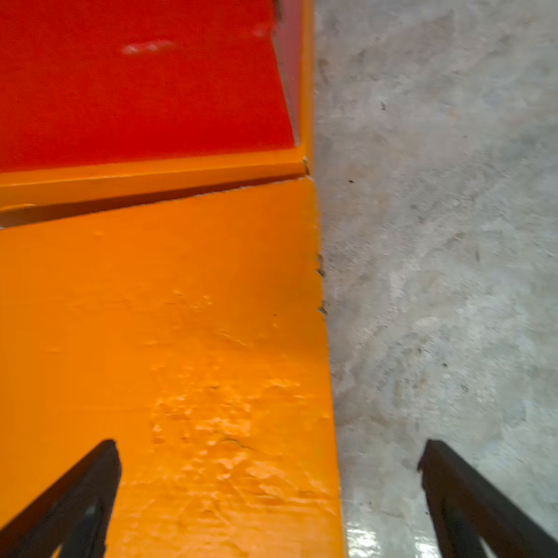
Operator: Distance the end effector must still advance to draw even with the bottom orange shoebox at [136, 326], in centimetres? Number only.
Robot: 8.9
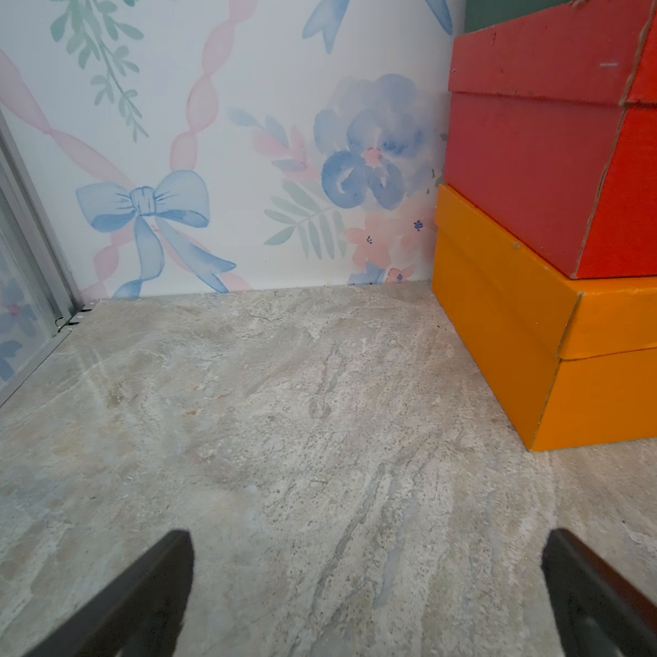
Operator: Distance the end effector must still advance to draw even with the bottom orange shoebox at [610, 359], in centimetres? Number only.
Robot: 12.4
